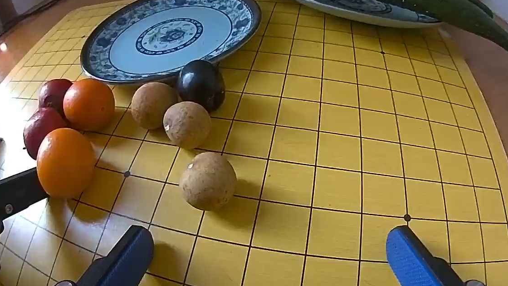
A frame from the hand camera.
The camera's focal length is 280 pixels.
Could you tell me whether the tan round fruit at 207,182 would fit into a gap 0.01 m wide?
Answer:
No.
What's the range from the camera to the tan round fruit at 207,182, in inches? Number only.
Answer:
4.2
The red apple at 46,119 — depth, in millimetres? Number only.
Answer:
120
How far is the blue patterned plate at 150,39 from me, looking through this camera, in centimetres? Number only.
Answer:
20.0
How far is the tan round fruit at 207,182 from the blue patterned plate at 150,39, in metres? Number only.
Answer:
0.157
